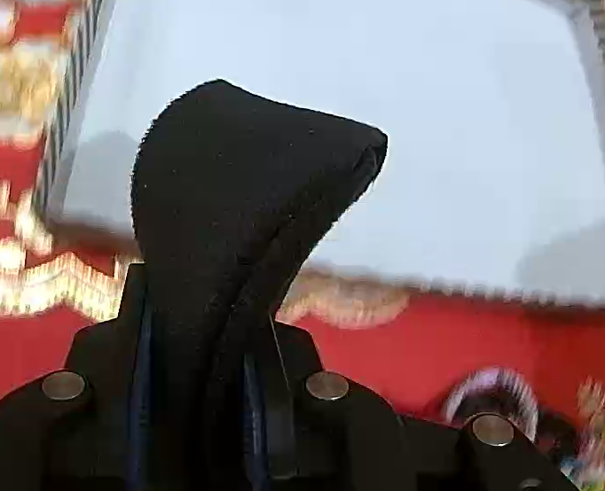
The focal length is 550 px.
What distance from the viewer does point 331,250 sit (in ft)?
0.816

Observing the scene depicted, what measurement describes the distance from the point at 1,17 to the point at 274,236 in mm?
229

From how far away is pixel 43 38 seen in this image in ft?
0.752

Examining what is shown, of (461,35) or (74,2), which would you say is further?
(461,35)

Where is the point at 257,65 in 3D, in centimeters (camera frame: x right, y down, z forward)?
(-2.1, -8.9, 26.0)

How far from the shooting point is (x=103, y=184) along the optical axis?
22.1 cm

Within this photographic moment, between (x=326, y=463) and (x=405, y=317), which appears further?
(x=405, y=317)

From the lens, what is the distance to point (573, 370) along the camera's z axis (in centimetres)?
28.3

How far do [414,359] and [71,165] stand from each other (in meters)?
0.179

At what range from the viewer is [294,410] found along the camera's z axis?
8.1 cm

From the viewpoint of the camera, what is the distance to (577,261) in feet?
0.973

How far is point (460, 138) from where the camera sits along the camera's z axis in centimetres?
28.9

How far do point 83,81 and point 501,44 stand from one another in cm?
25.8

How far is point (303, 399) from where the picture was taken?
8.2 centimetres

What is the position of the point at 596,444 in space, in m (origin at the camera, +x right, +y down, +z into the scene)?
(0.179, 0.123, 0.278)

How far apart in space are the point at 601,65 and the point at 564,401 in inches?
8.82

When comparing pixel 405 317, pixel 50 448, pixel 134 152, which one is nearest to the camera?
pixel 50 448

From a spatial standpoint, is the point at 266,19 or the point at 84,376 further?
the point at 266,19

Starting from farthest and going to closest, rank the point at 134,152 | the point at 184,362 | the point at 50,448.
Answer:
the point at 134,152 → the point at 184,362 → the point at 50,448

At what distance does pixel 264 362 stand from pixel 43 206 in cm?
12.9

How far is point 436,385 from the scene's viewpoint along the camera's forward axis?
0.828 feet

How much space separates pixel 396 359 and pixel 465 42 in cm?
19.3

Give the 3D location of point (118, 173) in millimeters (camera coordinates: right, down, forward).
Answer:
(-79, -30, 225)
